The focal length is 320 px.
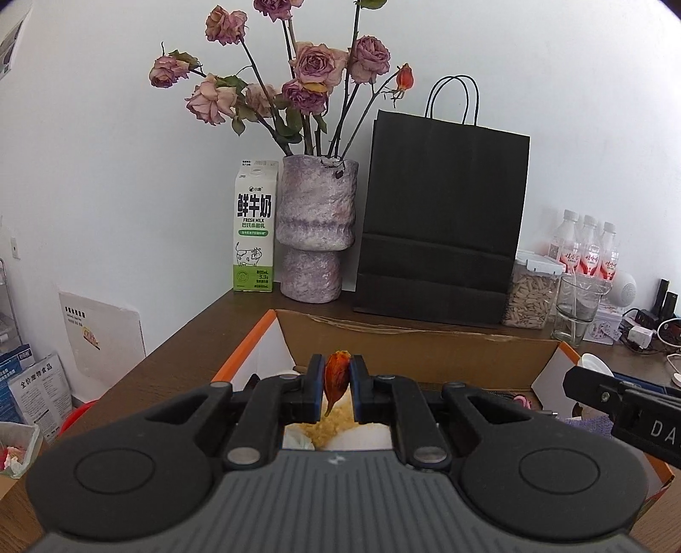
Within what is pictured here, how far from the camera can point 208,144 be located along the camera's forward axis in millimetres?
589

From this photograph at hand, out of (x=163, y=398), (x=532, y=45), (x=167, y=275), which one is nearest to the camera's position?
(x=163, y=398)

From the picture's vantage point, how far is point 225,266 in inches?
26.21

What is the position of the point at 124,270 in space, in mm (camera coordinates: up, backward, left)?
(37, -715, 574)

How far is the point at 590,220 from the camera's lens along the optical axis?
0.494 m

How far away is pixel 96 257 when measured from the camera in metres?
0.720

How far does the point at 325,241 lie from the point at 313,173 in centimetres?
10.7

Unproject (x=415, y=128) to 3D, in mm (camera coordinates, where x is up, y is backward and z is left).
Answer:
(245, -448, -122)

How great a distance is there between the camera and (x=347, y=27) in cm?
47.7

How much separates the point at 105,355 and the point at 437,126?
1102 mm

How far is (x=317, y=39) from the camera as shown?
1.619 ft

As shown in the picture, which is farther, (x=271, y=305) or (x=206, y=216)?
(x=206, y=216)

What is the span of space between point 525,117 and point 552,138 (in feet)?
0.241

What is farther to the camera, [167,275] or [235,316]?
[167,275]

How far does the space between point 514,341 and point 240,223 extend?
1.495ft

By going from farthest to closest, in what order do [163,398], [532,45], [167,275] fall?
[167,275], [532,45], [163,398]

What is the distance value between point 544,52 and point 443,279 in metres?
0.554

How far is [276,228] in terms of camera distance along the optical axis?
52.5 cm

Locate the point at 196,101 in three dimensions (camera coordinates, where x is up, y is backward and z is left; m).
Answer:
(0.246, -0.345, 0.191)

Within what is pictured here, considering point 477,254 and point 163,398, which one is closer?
point 163,398

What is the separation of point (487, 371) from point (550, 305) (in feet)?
0.920

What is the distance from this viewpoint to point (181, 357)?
0.343m

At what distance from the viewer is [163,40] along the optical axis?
0.515 metres
